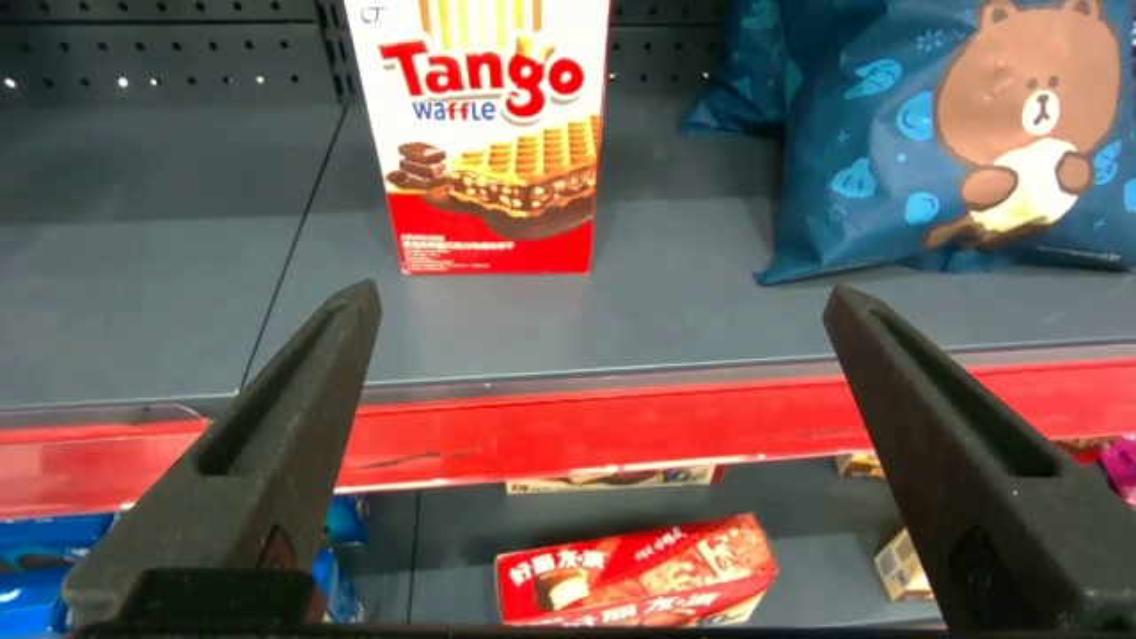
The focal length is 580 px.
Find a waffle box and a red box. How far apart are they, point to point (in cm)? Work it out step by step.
Waffle box: at (489, 132), depth ≈ 24.7 cm
Red box: at (632, 568), depth ≈ 50.6 cm
Difference in the image plane ≈ 31.2 cm
Depth difference = 50.6 − 24.7 = 25.9 cm
Distance = √(difference in the image plane² + depth difference²) = √(31.2² + 25.9²) = 40.5 cm
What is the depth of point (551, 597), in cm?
48.7
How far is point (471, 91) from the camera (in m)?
0.234
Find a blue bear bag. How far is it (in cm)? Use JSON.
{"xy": [939, 132], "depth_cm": 26.2}
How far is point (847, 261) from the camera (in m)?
0.287
